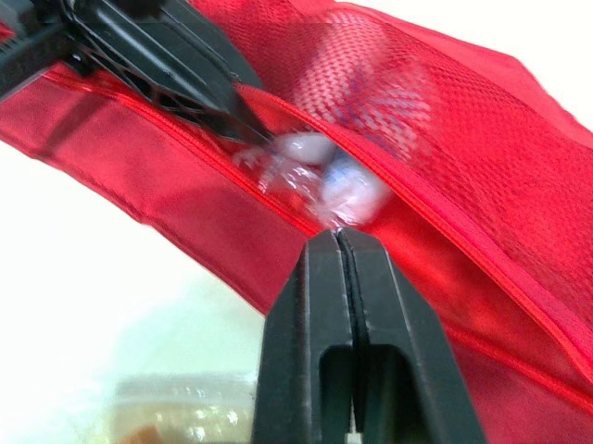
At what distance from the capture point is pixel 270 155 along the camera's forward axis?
14.1 centimetres

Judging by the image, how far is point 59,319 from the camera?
12.1cm

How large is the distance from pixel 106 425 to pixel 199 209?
76mm

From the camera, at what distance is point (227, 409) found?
0.114m

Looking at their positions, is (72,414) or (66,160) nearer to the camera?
(72,414)

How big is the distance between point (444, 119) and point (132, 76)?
127mm

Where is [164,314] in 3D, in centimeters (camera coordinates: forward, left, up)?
(12.7, 4.7, -3.2)

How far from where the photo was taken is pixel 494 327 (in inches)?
4.46

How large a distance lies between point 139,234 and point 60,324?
39 mm

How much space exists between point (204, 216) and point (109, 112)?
62 millimetres

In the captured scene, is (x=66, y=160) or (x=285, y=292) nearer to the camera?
(x=285, y=292)

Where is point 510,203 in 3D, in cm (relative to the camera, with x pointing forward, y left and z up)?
(14.3, -8.4, 0.8)

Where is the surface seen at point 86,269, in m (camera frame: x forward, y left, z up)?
(0.131, 0.077, -0.017)

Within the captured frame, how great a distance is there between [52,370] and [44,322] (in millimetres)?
17

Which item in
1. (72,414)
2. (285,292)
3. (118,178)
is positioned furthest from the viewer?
(118,178)

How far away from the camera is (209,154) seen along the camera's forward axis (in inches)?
5.72

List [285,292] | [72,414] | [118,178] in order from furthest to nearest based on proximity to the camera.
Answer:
[118,178]
[72,414]
[285,292]

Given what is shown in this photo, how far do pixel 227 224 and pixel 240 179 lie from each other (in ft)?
0.061

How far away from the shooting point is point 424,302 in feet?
0.215

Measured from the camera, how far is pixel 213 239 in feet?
0.445

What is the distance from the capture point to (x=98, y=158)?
0.144 m

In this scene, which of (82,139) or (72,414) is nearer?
(72,414)

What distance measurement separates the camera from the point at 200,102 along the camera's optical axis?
125 millimetres
